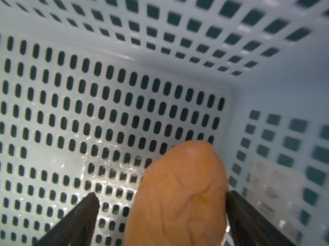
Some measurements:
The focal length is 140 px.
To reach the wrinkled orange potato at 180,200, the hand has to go right.
